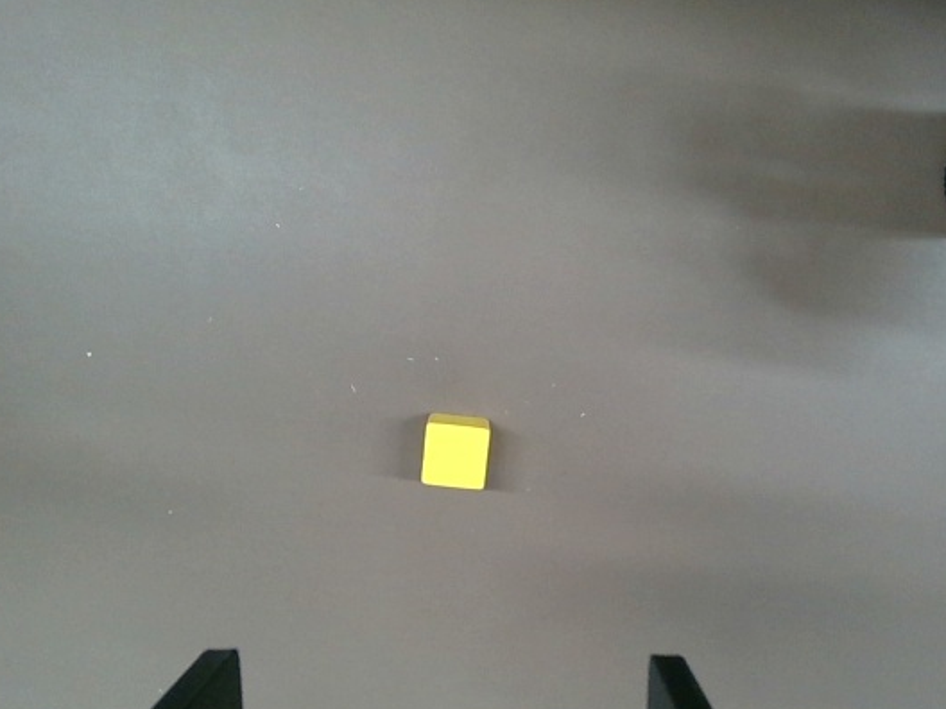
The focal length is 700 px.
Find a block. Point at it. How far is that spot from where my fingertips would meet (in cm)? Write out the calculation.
Where the fingertips would meet: pixel (451, 672), depth ≈ 16.4 cm
Block: pixel (457, 453), depth ≈ 54.7 cm
Forward = object depth - fingertip depth = 54.7 - 16.4 = 38.3 cm
Right of the fingertips ≈ -2.0 cm
Down from the fingertips ≈ -3.3 cm
Distance = √(forward² + right² + down²) = √(38.3² + (-2.0)² + (-3.3)²) = 38.5 cm
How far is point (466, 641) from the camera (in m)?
0.627
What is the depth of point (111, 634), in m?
0.620
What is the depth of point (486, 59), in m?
0.539
